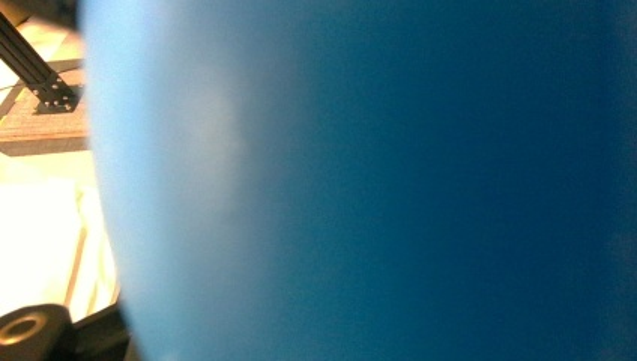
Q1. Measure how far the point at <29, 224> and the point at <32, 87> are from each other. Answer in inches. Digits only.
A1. 71.8

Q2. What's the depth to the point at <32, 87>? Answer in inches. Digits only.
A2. 65.6

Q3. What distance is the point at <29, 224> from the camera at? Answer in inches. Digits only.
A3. 13.9

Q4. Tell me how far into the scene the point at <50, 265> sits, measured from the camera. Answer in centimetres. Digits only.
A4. 32.8

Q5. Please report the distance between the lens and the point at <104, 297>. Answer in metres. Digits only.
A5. 0.330

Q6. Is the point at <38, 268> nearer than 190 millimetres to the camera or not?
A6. No

